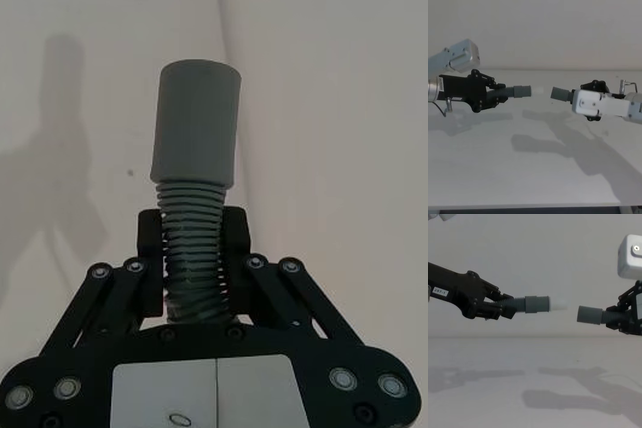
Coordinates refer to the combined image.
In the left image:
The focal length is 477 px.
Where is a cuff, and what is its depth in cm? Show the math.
Pixel: (196, 120)
Endpoints: (191, 180), (201, 59)
Span in the image = √((201 - 191)² + (180 - 59)²) = 121 px
Physical span ≈ 4.3 cm
Distance = focal length · physical span / span in the image = 477 · 4.3 / 121 = 17.0 cm
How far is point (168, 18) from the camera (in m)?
0.345
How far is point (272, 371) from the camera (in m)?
0.108
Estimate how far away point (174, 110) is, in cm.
16.6
